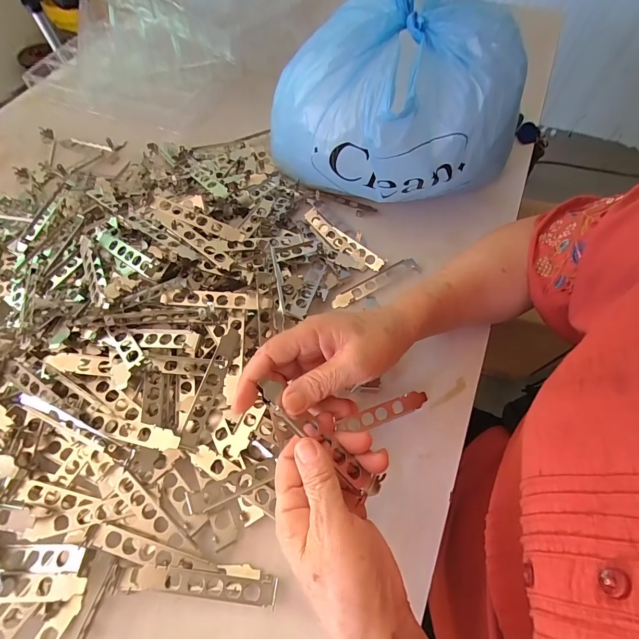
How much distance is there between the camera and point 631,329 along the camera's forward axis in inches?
8.40

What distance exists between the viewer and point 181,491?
0.313 meters

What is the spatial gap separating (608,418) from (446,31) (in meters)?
0.400

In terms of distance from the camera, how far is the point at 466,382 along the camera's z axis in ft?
1.212

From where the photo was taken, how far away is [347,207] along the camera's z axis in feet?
1.573

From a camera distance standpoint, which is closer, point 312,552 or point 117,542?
point 312,552

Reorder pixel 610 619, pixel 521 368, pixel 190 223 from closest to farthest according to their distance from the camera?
pixel 610 619 → pixel 190 223 → pixel 521 368

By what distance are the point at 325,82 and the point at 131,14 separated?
605 mm

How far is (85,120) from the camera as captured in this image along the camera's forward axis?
0.592 m

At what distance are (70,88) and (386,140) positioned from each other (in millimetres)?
626

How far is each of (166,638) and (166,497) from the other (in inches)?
4.09

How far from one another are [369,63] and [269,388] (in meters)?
0.343

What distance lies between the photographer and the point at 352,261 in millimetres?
429

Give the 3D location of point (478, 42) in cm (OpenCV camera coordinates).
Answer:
(16.4, -28.5, 34.8)

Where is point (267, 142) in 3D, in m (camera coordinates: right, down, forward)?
(-0.085, -0.286, 0.548)

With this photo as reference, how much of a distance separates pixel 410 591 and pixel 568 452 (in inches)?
7.02

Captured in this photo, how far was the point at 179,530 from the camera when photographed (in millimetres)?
296

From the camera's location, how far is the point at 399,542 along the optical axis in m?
0.301

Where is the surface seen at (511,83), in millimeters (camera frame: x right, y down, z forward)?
(204, -251, 360)

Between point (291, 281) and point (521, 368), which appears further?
point (521, 368)

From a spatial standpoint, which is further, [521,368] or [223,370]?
[521,368]

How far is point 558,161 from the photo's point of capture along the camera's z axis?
5.678ft

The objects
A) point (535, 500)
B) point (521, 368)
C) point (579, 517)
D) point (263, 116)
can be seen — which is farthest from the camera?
point (521, 368)
